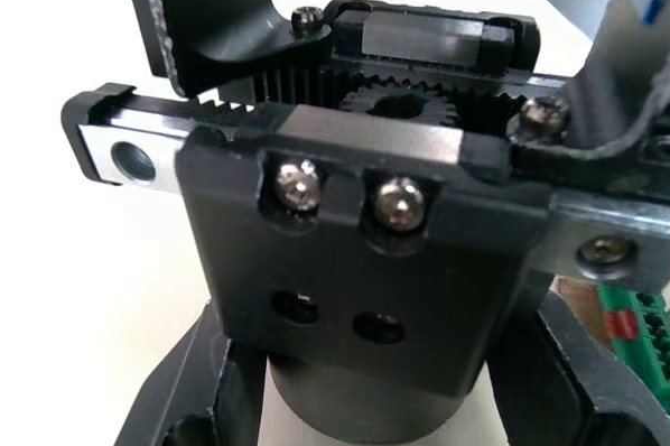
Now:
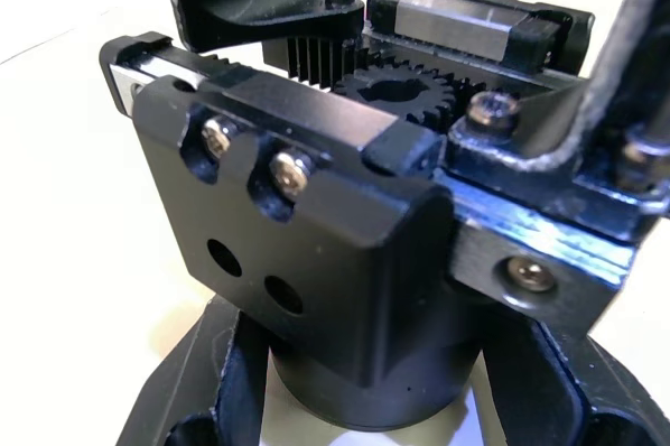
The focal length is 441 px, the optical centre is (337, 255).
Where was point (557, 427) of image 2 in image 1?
on the gripper
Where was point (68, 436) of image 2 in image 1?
out of view
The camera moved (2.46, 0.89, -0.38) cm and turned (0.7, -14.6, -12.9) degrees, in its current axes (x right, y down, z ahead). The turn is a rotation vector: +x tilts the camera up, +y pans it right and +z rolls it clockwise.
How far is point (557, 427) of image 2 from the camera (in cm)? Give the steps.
Same point in image 1: it moves with the camera, so can't triangulate
Estimated depth ≈ 6.3 cm
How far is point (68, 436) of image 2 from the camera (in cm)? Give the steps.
Same point in image 1: out of view, so can't triangulate
Estimated depth ≈ 8.7 cm
